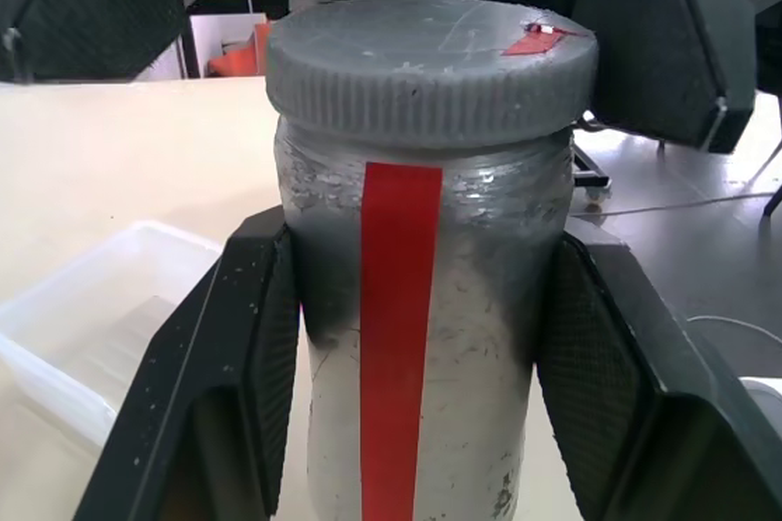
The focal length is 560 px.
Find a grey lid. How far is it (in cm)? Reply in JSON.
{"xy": [415, 72], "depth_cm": 6.3}
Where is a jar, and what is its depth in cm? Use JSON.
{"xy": [423, 156], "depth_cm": 6.6}
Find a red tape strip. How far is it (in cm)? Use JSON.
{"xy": [402, 195], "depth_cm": 6.8}
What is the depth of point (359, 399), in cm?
8.5
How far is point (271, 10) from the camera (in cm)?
13.6
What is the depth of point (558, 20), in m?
0.080
